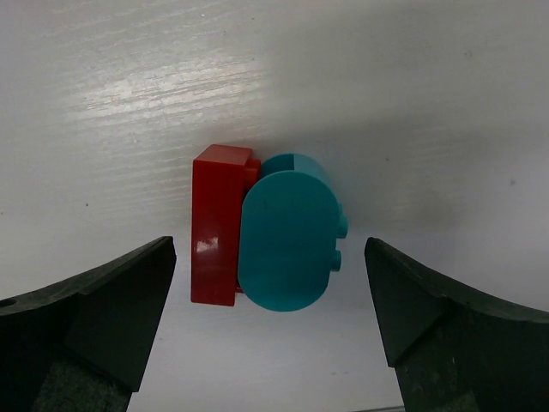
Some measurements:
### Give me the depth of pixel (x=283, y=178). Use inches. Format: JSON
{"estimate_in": 4.9}

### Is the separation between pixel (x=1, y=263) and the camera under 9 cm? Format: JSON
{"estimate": false}

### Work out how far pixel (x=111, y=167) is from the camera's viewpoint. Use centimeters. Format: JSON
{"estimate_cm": 15.6}

